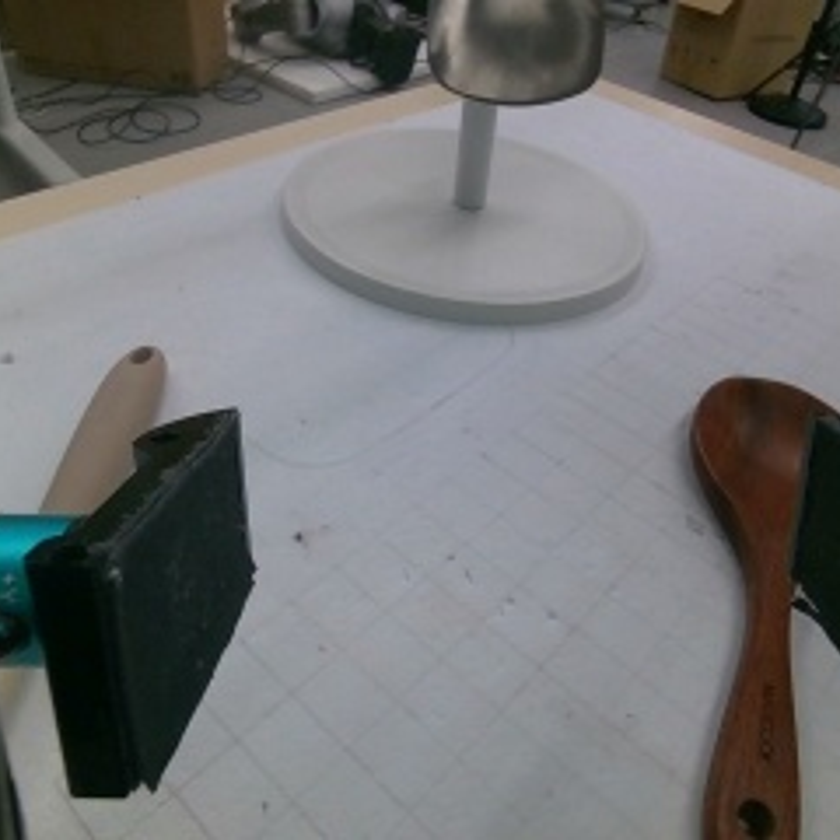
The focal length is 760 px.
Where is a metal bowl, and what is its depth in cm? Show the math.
Position in the image: (512, 43)
Edges: (432, 52), (603, 52)
Apparent size = 603 - 432 = 171 px
Physical size ≈ 8.0 cm
Depth = focal length × physical size / apparent size = 760 × 8.0 / 171 = 35.6 cm
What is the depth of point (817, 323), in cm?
40.6
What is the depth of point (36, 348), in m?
0.32
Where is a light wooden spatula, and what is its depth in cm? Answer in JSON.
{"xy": [106, 421], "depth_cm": 27.0}
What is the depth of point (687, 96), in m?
2.57
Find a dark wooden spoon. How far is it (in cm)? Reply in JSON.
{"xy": [750, 526], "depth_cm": 27.0}
